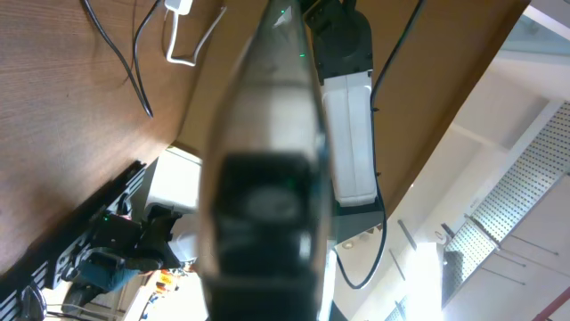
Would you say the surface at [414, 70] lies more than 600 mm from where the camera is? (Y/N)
Y
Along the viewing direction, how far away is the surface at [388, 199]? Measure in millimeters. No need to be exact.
988 mm
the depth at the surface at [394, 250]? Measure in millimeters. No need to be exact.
2905 mm
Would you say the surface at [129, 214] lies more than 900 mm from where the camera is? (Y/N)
N
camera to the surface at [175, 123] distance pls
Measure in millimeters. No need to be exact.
834 mm
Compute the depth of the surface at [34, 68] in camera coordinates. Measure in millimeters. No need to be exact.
252 mm
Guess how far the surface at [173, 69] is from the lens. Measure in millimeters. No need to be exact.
624 mm
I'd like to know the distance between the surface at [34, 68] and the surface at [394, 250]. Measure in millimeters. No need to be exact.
3118 mm
